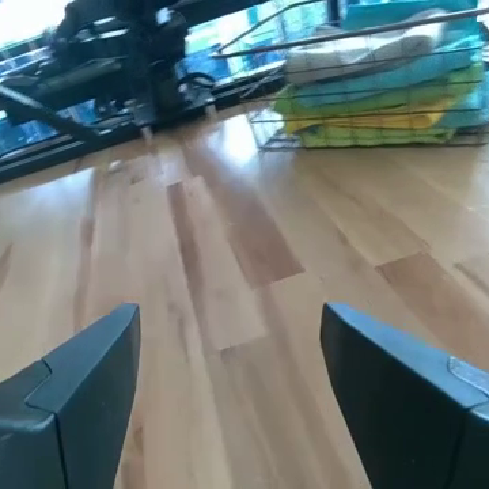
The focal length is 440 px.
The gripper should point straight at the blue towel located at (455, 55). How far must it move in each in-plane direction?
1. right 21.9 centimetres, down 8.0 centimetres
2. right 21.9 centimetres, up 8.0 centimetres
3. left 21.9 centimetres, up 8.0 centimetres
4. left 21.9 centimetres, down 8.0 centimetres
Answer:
2. right 21.9 centimetres, up 8.0 centimetres
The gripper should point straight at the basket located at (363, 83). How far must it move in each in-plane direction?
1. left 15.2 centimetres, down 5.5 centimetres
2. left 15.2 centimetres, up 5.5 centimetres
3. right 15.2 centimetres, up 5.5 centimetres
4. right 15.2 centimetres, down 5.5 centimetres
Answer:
3. right 15.2 centimetres, up 5.5 centimetres
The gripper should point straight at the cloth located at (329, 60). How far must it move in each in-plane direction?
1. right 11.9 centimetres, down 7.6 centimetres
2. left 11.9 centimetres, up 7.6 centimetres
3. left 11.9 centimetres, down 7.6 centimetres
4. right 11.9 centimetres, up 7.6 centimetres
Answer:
4. right 11.9 centimetres, up 7.6 centimetres
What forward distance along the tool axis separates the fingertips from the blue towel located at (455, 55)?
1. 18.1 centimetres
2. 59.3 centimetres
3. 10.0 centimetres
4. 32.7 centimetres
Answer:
4. 32.7 centimetres
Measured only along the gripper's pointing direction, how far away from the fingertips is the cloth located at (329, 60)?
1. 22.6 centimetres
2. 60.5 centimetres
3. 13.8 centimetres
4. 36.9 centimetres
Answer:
4. 36.9 centimetres
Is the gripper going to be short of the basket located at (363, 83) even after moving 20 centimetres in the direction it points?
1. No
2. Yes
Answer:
2. Yes
